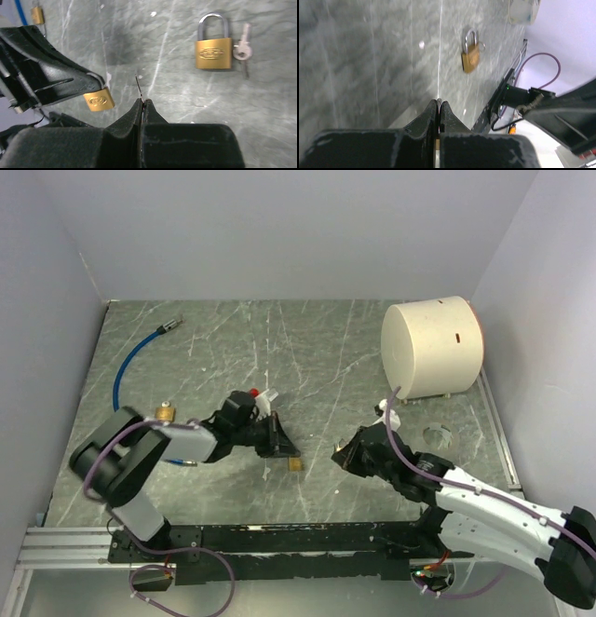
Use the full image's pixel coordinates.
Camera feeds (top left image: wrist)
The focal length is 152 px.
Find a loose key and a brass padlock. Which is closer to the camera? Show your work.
Loose key: pixel (242, 49), depth: about 15.0 cm
Brass padlock: pixel (99, 100), depth: about 21.0 cm
Compare the depths: 15.0 < 21.0
Answer: loose key
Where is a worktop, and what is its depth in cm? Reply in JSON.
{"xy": [175, 80], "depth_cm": 20.7}
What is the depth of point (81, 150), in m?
0.031
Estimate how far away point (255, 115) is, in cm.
15.9
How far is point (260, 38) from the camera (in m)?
0.143
